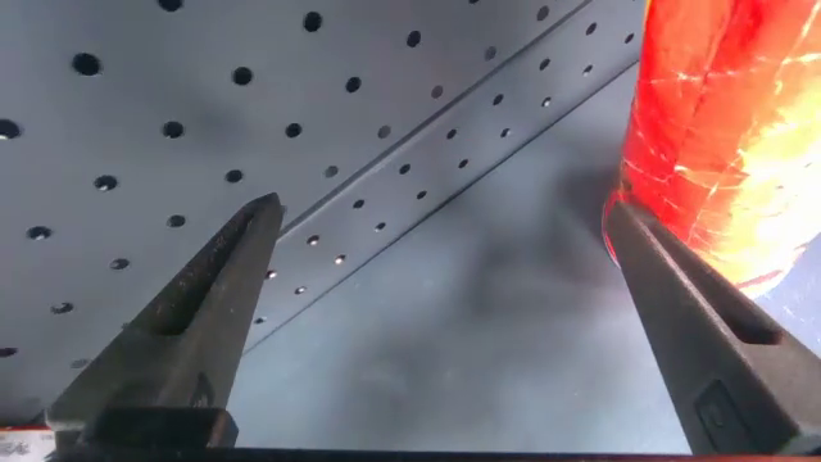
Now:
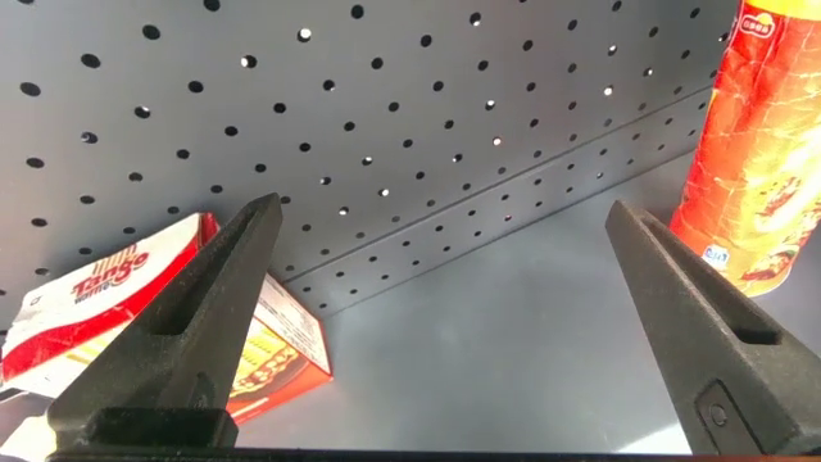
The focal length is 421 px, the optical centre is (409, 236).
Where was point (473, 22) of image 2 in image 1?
out of view
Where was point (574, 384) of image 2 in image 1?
out of view
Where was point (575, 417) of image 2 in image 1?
out of view
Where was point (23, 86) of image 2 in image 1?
out of view
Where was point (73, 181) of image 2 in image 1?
out of view
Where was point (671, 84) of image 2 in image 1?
out of view
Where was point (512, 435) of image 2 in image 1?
out of view
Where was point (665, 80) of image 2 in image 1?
out of view
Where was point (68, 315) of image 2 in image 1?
out of view
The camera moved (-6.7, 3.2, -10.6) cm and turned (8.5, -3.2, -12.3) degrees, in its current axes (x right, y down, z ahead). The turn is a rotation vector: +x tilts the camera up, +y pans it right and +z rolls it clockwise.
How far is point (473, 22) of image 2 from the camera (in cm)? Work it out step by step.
Same point in image 1: out of view, so can't triangulate
Depth ≈ 19.2 cm
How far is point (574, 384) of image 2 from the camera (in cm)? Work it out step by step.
Same point in image 1: out of view, so can't triangulate
Depth ≈ 24.3 cm
